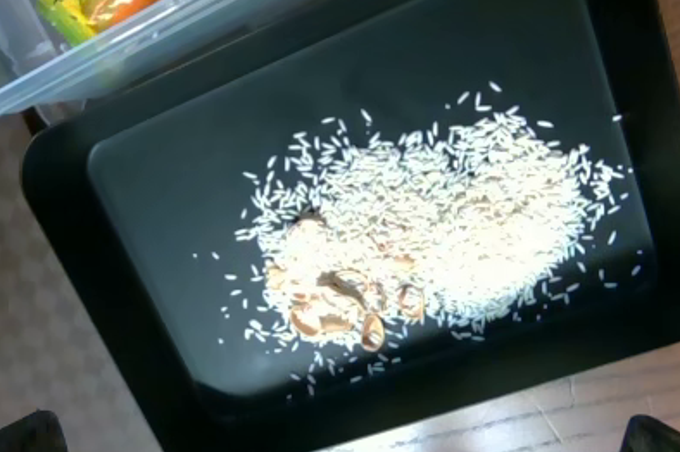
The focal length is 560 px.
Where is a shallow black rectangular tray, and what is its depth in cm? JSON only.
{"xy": [534, 19], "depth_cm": 24.4}
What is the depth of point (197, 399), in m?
0.31
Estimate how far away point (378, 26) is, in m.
0.25
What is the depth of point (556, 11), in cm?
24.2
